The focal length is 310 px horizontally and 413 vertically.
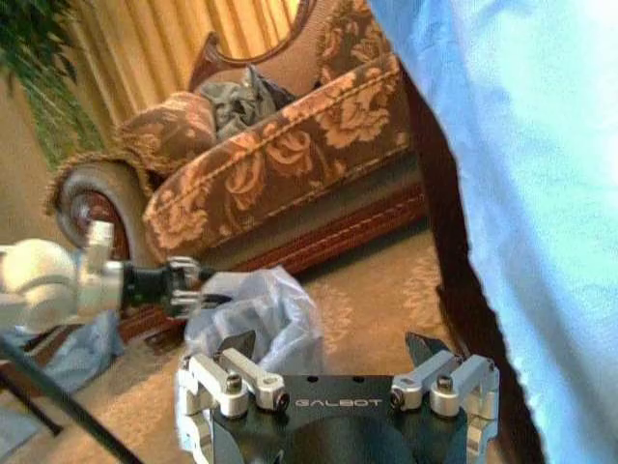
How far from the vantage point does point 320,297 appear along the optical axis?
42.81 inches

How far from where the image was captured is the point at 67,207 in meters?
1.083

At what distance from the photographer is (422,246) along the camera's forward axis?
1058mm

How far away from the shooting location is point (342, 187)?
103.2 centimetres

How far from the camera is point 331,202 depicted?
1052mm

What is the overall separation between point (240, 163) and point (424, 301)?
0.615m

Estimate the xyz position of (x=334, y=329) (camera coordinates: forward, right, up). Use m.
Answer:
(0.927, 0.065, -0.200)

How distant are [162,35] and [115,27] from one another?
36.0 cm

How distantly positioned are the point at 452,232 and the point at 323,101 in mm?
468

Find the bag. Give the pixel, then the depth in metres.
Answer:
(261, 309), 0.575 metres

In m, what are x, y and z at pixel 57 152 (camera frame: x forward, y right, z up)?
(1.878, -1.533, 0.388)

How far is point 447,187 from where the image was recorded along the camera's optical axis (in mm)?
658

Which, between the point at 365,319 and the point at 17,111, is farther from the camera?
the point at 17,111

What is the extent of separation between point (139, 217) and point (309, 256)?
0.610m

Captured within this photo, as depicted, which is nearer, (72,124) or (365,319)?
(365,319)

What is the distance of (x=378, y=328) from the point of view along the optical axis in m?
0.850

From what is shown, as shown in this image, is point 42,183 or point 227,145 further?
point 42,183

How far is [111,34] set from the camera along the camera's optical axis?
2.292 metres
